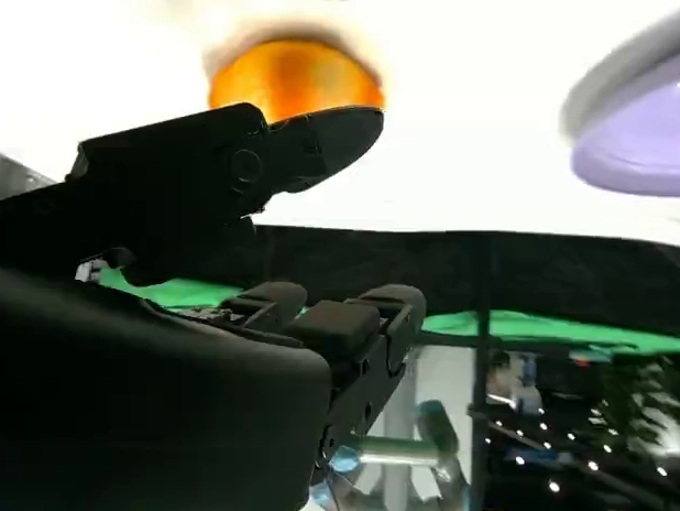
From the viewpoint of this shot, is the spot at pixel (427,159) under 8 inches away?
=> No.
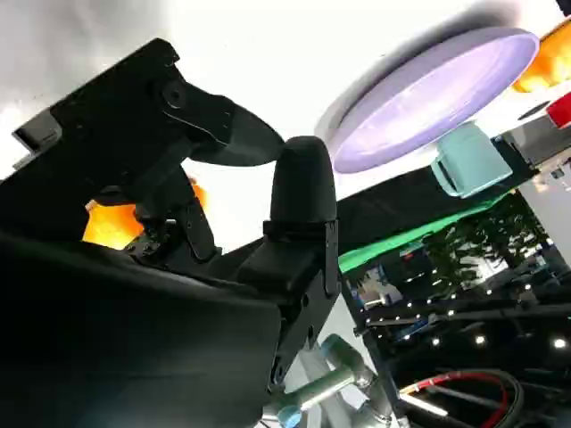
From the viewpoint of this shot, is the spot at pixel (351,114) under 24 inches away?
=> Yes.
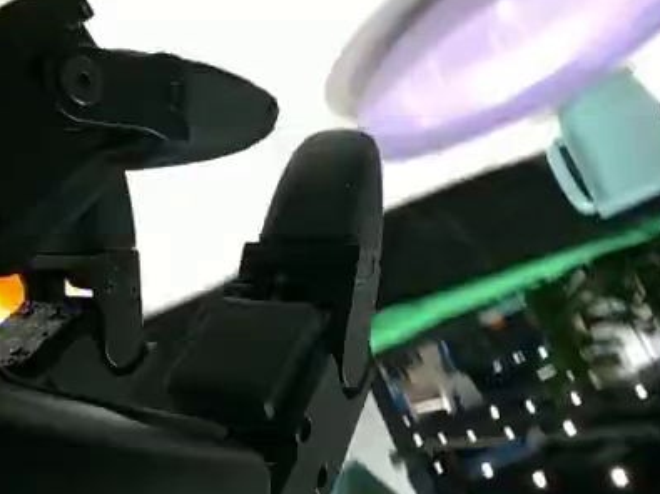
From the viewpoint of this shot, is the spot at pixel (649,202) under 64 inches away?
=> Yes.
